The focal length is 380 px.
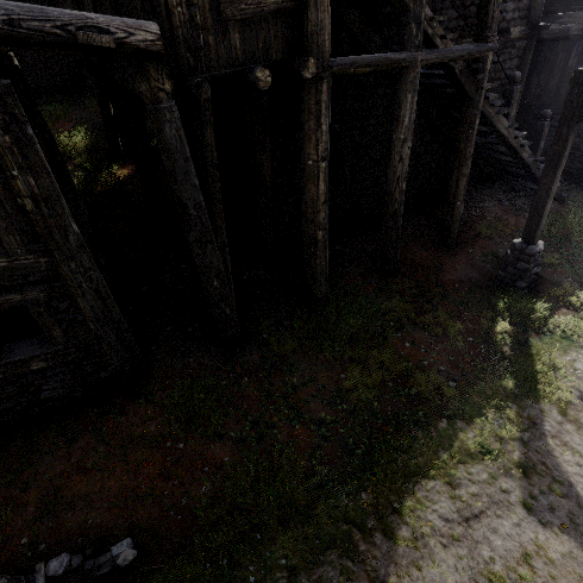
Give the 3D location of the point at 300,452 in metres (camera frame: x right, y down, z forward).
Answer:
(0.13, 2.54, 6.03)

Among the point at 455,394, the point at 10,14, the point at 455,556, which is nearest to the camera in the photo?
the point at 10,14

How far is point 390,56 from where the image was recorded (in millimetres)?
7348

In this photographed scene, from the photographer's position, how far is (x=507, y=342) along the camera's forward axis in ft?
26.6

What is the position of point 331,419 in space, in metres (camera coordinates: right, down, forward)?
(0.67, 2.17, 6.50)

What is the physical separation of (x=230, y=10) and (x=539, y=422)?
26.5 ft

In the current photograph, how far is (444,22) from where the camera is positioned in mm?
10371

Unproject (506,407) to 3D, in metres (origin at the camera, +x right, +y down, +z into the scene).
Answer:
(3.68, 1.99, 6.64)

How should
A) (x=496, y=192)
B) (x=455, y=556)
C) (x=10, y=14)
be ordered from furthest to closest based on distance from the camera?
1. (x=496, y=192)
2. (x=455, y=556)
3. (x=10, y=14)

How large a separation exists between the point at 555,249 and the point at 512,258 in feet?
10.2

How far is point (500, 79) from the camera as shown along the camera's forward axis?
12.4 meters

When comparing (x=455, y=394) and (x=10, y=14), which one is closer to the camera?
(x=10, y=14)

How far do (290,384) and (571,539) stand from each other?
14.5 ft

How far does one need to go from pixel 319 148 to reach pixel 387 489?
5.92 metres

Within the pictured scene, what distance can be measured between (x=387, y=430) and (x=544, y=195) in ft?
20.4

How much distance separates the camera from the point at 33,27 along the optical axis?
14.0ft

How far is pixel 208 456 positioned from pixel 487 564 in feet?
13.0

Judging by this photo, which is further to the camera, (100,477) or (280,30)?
(280,30)

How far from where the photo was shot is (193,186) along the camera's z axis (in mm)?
6029

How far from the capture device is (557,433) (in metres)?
6.16

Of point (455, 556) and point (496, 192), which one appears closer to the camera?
point (455, 556)

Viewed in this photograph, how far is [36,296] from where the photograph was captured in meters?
5.58

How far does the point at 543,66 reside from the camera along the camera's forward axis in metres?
14.9
